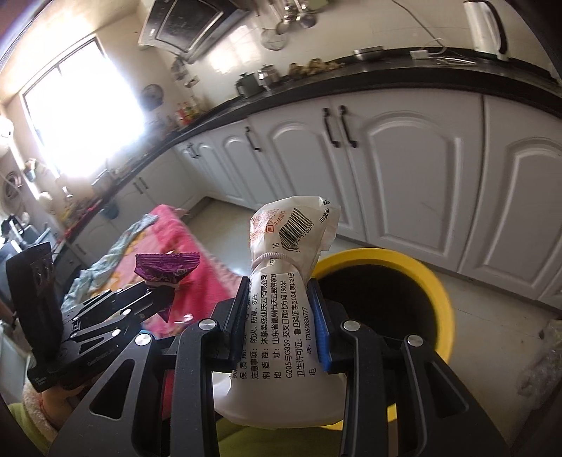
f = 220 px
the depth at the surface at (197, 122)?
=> About 126.8 centimeters.
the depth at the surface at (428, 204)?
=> About 50.4 centimeters.
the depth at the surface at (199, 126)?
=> About 104.8 centimeters.
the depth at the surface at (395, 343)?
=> About 7.3 centimeters.
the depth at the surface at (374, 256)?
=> About 31.8 centimeters.
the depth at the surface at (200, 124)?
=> About 106.4 centimeters.
